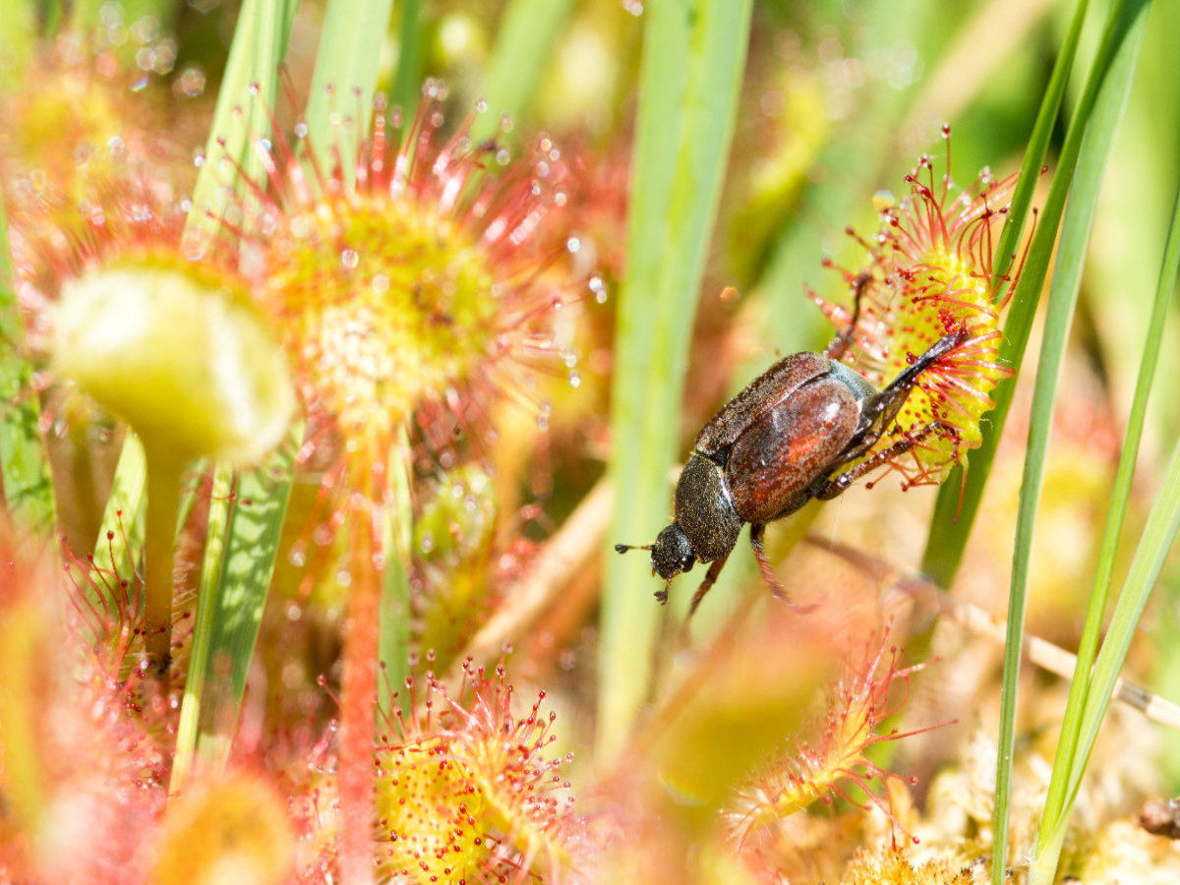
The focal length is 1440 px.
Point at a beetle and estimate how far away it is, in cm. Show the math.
Location: (781, 455)
Edge pixels: (654, 561), (966, 331)
Size in pixels = √((966 − 654)² + (561 − 331)²) = 388 px
Actual size ≈ 1.4 cm
Distance = focal length × actual size / size in pixels = 1440 × 1.4 / 388 = 5.2 cm
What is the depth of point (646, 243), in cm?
6.3
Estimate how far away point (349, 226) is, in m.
0.053
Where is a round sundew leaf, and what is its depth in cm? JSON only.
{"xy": [175, 359], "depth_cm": 3.9}
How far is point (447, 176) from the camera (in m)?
0.060
